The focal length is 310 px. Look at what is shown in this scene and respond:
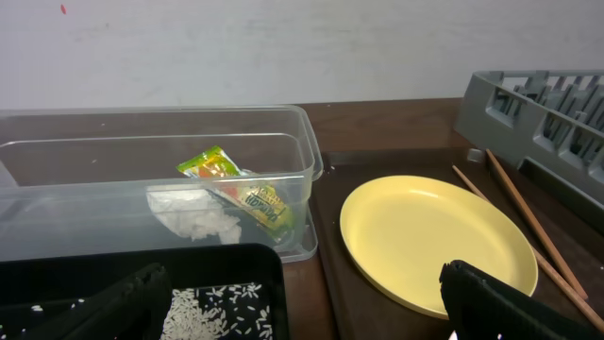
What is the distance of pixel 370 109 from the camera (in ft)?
1.988

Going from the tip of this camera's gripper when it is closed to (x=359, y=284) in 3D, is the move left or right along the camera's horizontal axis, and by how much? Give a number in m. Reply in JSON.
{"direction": "right", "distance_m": 0.050}

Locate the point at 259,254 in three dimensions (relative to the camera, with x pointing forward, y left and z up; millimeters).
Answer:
(253, 37, -69)

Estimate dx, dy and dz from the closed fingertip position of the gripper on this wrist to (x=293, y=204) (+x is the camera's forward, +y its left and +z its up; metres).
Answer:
(0.161, 0.008, 0.006)

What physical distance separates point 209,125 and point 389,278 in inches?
9.32

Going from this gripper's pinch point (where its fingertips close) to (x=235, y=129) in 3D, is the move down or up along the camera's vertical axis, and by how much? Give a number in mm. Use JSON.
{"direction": "up", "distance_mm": 78}

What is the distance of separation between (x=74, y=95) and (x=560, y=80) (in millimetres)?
841

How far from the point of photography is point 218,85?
55.7 centimetres

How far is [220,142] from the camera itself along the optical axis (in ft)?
1.122

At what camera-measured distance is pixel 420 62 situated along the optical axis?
2.023ft

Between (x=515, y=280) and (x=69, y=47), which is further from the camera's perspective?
(x=69, y=47)

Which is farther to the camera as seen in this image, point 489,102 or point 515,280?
point 489,102

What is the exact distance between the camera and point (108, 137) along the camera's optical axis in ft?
1.065

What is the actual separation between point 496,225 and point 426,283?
0.116 m

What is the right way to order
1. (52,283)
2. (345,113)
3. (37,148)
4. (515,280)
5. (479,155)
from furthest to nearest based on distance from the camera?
(345,113) > (479,155) > (37,148) > (515,280) > (52,283)

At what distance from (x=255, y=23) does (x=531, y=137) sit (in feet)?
1.469

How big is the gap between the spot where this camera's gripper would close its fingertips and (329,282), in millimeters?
184

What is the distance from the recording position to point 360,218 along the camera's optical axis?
334mm

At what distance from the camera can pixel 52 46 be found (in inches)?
18.46

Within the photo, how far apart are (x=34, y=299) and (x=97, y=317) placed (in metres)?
0.255

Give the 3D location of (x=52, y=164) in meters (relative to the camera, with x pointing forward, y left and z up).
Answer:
(0.329, 0.273, 0.006)

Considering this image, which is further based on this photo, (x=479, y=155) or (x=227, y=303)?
(x=479, y=155)

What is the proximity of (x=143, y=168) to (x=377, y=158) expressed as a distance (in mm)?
302

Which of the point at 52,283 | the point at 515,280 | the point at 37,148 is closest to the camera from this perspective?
the point at 52,283

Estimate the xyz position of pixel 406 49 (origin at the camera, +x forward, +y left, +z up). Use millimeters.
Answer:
(594, -199, 236)

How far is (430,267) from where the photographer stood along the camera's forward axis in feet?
0.945

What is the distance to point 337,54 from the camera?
1.873 ft
